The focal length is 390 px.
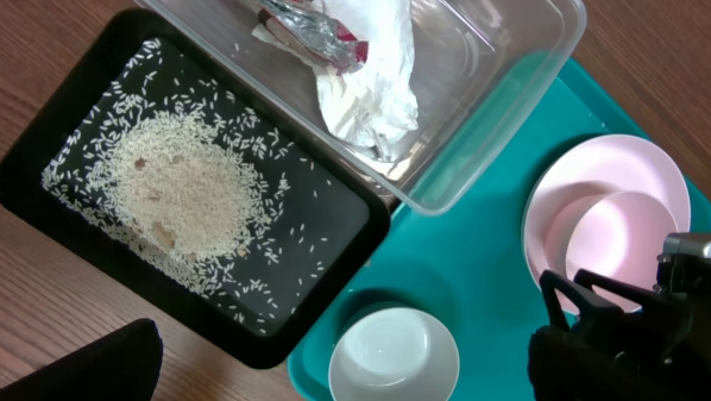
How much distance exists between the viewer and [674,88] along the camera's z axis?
1.329ft

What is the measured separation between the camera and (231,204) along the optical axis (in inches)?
13.62

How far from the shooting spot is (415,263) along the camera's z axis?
383 mm

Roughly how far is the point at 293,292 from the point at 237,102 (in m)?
0.181

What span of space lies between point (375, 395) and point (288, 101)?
294mm

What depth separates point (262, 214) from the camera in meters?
0.353

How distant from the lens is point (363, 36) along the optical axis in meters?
0.307

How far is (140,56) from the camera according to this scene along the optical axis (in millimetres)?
320

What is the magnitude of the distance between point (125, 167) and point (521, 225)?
0.378 m

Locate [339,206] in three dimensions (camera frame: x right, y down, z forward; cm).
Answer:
(-1.5, 0.6, 36.3)

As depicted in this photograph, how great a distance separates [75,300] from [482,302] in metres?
0.389

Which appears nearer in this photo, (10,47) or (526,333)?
(10,47)

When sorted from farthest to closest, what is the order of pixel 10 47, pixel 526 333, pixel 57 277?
pixel 526 333, pixel 57 277, pixel 10 47

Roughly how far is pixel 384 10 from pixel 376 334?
0.293 meters

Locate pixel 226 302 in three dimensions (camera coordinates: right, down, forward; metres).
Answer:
(-0.121, 0.096, 0.359)

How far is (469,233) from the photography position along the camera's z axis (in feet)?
1.270

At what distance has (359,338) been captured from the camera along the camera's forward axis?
0.379 metres

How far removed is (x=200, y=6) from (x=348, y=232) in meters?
0.233

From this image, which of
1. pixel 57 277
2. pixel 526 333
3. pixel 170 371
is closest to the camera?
pixel 57 277

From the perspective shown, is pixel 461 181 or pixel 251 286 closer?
pixel 461 181

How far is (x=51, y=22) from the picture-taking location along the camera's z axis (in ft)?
1.010

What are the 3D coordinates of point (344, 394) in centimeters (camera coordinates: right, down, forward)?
(-1.1, 17.9, 35.3)
